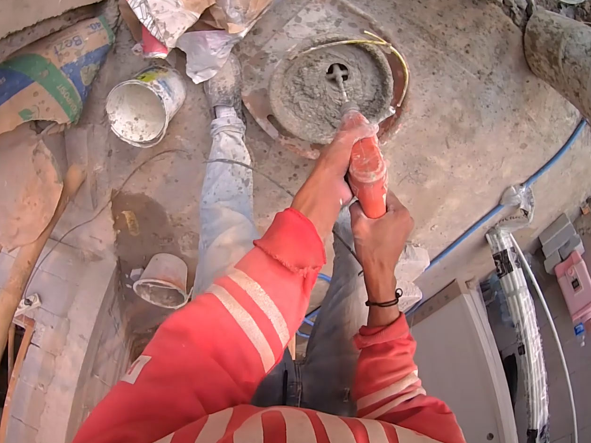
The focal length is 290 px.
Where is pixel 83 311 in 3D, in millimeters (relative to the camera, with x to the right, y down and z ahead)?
(-1010, 445, 1069)

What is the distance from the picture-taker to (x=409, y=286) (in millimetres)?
1343

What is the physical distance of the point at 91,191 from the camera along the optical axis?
2.964 ft

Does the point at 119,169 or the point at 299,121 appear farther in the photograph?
the point at 119,169

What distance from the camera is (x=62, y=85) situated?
439 mm

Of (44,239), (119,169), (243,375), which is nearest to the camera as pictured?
(243,375)

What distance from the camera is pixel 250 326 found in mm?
294

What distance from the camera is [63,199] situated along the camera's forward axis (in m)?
0.687

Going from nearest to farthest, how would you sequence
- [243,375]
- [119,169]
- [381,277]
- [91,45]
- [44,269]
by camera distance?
[243,375] < [381,277] < [91,45] < [119,169] < [44,269]

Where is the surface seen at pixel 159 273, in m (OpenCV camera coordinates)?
(-0.635, 0.249, 1.244)

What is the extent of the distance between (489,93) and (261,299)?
3.261 feet

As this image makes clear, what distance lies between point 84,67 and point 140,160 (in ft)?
1.579

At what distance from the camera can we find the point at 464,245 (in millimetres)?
1335

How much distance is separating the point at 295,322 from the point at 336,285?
26.7 cm

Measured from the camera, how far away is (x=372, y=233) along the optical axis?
372 mm

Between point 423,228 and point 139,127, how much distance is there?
120.8 centimetres

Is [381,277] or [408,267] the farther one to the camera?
[408,267]

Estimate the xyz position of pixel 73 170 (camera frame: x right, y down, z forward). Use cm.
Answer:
(-73.1, -17.5, 74.5)

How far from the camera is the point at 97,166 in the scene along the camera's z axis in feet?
2.825

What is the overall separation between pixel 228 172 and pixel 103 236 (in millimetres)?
919

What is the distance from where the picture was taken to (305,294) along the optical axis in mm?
337

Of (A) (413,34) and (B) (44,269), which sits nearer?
(A) (413,34)

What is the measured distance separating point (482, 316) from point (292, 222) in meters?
1.715
